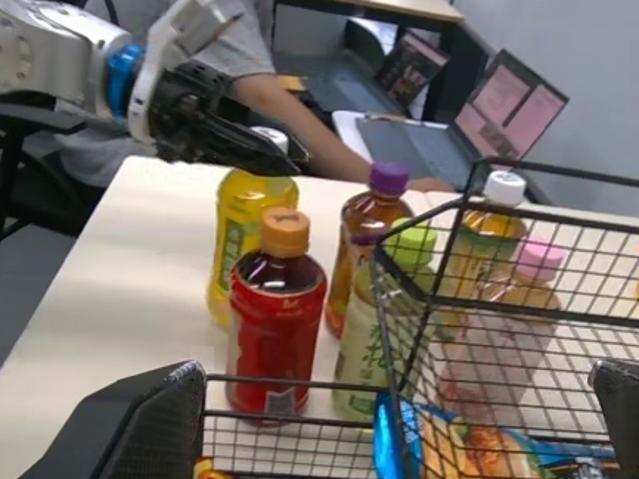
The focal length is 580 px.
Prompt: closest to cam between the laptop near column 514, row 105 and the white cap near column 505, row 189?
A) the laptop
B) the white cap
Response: B) the white cap

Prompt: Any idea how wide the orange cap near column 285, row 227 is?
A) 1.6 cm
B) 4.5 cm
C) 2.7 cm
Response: C) 2.7 cm

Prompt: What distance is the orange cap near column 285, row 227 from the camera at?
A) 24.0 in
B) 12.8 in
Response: B) 12.8 in

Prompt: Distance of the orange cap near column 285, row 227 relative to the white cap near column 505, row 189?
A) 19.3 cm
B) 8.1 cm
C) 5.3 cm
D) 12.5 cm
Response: A) 19.3 cm

